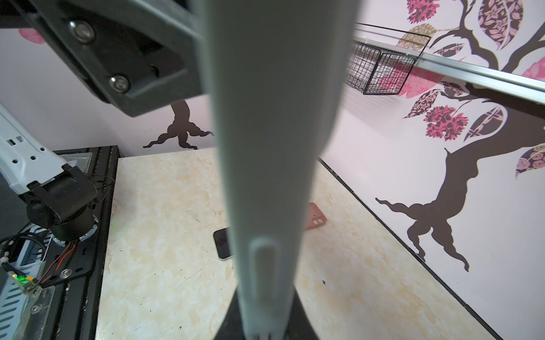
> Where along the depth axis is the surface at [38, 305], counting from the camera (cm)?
30.9 cm
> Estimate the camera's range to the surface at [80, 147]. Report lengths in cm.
60.8 cm
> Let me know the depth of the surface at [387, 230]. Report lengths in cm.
57.9 cm
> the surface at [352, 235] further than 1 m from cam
nope
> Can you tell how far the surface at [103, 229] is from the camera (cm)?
42.1 cm
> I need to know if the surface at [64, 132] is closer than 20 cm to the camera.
nope
